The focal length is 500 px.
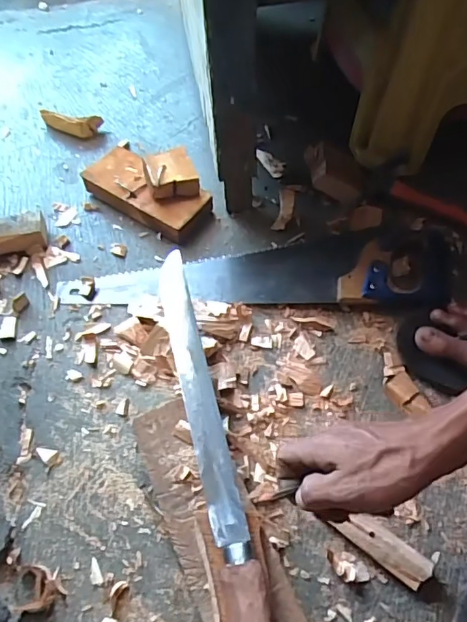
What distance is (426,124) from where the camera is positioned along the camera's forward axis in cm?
65.3

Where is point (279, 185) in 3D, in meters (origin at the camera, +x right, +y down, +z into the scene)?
(0.067, -0.182, 0.721)

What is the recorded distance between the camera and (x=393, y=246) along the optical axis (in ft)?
2.107

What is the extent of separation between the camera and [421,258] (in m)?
0.643

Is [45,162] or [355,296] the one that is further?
[45,162]

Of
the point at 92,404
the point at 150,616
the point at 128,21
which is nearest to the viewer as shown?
the point at 150,616

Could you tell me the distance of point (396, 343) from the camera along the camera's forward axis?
22.86 inches

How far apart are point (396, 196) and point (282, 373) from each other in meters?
0.308

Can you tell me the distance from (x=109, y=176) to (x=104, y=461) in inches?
15.23

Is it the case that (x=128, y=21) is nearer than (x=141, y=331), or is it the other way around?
(x=141, y=331)

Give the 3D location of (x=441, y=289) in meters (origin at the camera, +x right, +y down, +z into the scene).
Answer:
(0.260, -0.027, 0.620)

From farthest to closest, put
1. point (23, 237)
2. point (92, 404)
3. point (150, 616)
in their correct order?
1. point (23, 237)
2. point (92, 404)
3. point (150, 616)

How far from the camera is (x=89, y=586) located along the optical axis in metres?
0.465

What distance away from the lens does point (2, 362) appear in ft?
1.914

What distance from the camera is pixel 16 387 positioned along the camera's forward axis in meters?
0.568

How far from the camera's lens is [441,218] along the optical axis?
0.676 meters

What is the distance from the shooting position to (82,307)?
620 mm

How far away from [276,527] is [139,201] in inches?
17.12

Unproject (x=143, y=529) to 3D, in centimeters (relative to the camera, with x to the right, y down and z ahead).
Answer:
(-8.9, 21.6, 49.1)

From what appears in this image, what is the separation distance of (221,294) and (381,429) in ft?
0.971

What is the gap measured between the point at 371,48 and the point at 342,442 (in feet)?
1.846

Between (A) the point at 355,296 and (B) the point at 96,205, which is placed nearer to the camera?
(A) the point at 355,296

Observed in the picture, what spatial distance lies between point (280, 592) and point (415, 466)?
0.188 meters
